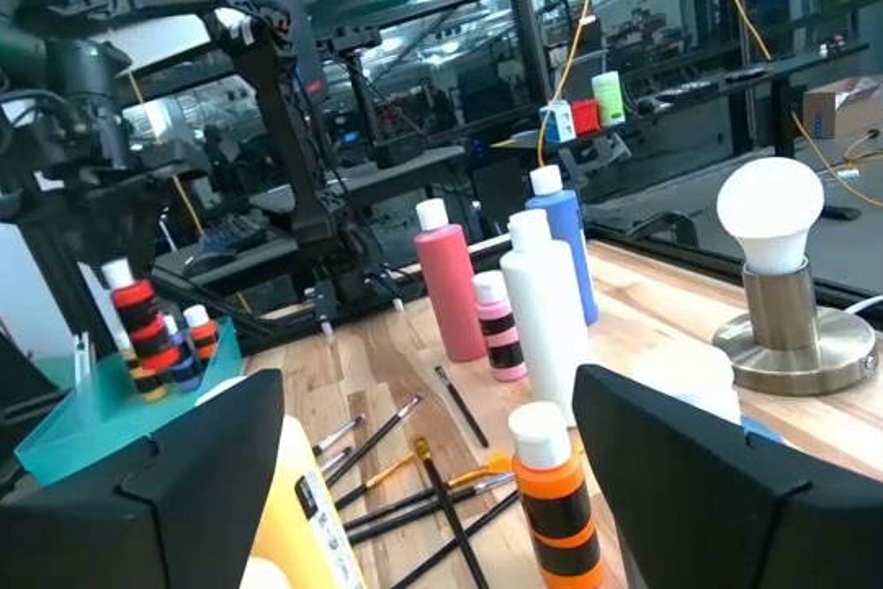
The estimated width of the pink bottle at x=445, y=260 is 45 mm.
The magenta paint bottle at x=493, y=329 lies at roughly 473 mm from the camera.
The longest measurement of the pink bottle at x=445, y=260 is around 169 mm.
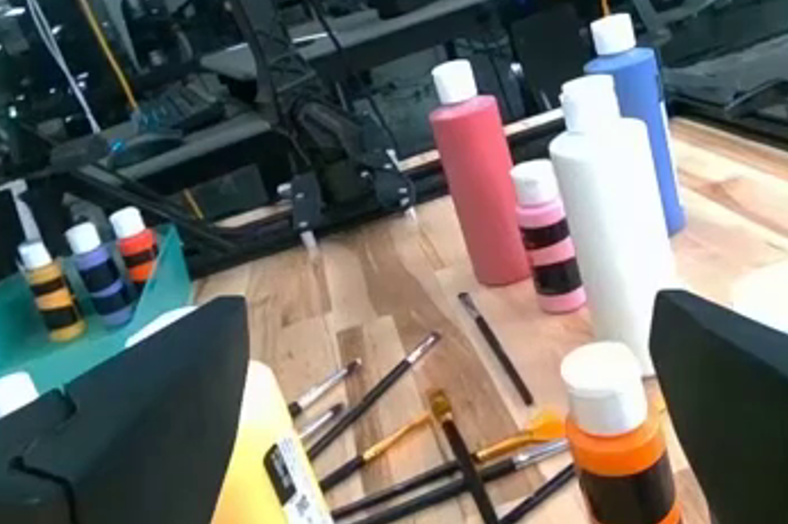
The orange-and-black striped bottle at x=614, y=423 lies at roughly 247 mm from the camera.
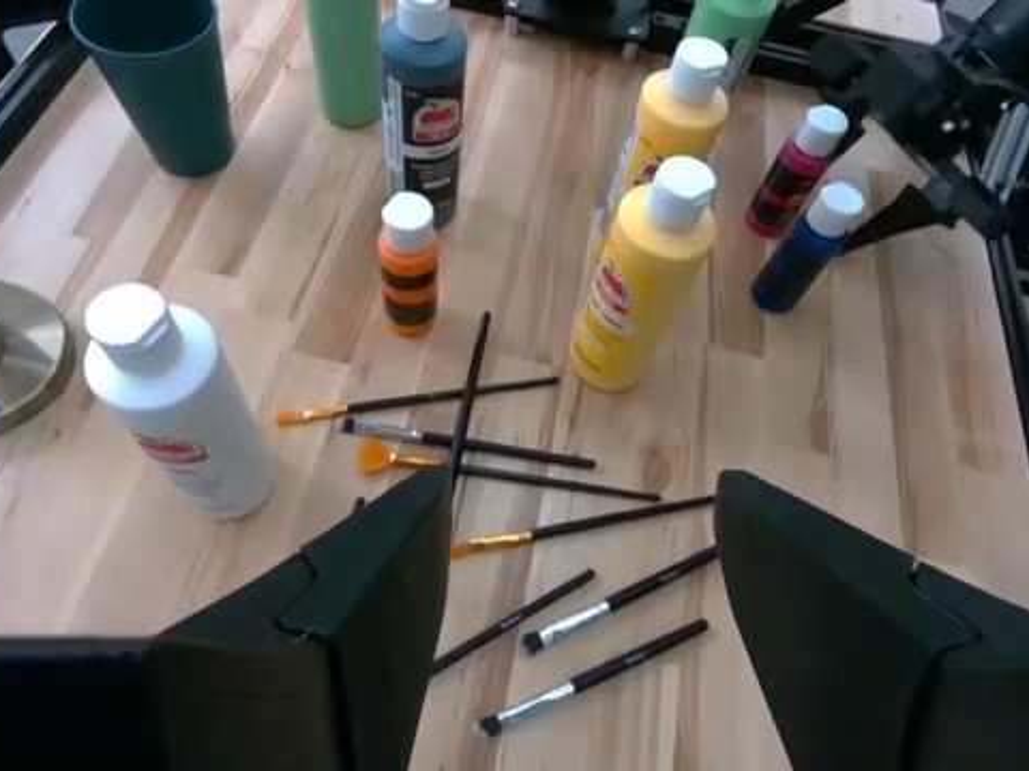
The white cap at x=682, y=183 lies at roughly 314 mm from the camera.
